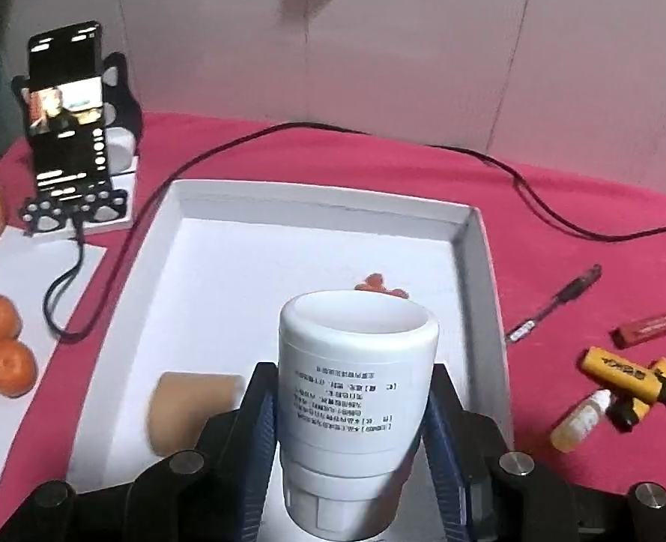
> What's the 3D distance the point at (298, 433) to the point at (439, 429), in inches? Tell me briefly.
My estimate is 1.2 inches.
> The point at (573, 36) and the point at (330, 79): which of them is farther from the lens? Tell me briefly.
The point at (330, 79) is the farther one.
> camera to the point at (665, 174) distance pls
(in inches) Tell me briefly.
Maybe 16.8 inches.
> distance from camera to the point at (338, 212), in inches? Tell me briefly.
That's 14.8 inches.
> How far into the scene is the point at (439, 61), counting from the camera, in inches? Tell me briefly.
15.6 inches, roughly.
